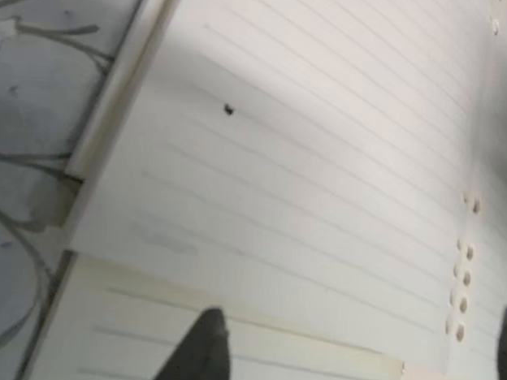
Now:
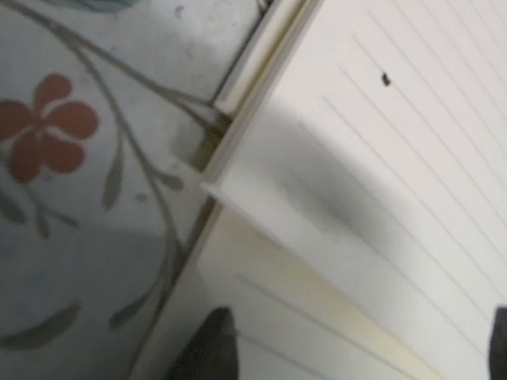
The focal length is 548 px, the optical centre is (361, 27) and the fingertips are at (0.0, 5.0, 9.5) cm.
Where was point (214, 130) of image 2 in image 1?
[69, 177]
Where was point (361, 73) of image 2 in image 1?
[201, 111]
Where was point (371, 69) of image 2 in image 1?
[211, 104]
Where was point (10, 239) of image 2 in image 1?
out of view
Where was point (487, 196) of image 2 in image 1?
[360, 168]
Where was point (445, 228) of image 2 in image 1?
[317, 216]
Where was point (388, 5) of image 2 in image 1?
[222, 43]
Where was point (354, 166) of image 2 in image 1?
[206, 191]
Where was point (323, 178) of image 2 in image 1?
[174, 210]
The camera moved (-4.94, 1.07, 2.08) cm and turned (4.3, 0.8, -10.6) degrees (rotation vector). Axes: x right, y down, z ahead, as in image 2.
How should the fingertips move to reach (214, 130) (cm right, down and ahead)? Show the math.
Match in image 1: (69, 177)
Lens distortion: small
With the camera's turn undone = (69, 177) rotated by (-4.3, -0.8, 10.6) degrees = (26, 164)
Shift in x = 26 - 214 = -188 px
Pixels from centre = 26 - 361 = -335 px
Depth = (focal length * move right - pixels from centre * move ahead) / shift = (548 * (-4.94) - (-335) * 2.08) / (-188) = (-2707.12 - (-696.8)) / (-188) = -2010.32 / (-188) = 10.7 cm
Right of the camera = (x - centre x) * depth / focal length = (214 - 361) * 10.7 / 548 = -2.9 cm
Down from the camera = (y - centre y) * depth / focal length = (130 - 27) * 10.7 / 548 = 2.0 cm
Offset = (right, down, depth) - fingertips = (-2.9, 2.0, 10.7) - (0.0, 5.0, 9.5) = (-2.9, -3.0, 1.2) cm
Between the fingers? no
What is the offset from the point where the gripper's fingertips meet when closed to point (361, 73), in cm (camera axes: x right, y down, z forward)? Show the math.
Match in image 1: (201, 111)
Lens distortion: small
With the camera's turn undone = (201, 111) rotated by (-4.3, -0.8, 10.6) degrees = (174, 122)
Shift in x = 174 - 361 = -187 px
Pixels from centre = 174 - 361 = -187 px
Depth = (focal length * move right - pixels from centre * move ahead) / shift = (548 * (-4.94) - (-187) * 2.08) / (-187) = (-2707.12 - (-388.96)) / (-187) = -2318.16 / (-187) = 12.4 cm
Right of the camera = (x - centre x) * depth / focal length = (361 - 361) * 12.4 / 548 = 0.0 cm
Down from the camera = (y - centre y) * depth / focal length = (73 - 27) * 12.4 / 548 = 1.0 cm
Offset = (right, down, depth) - fingertips = (0.0, 1.0, 12.4) - (0.0, 5.0, 9.5) = (0.0, -4.0, 2.9) cm
Between the fingers? no
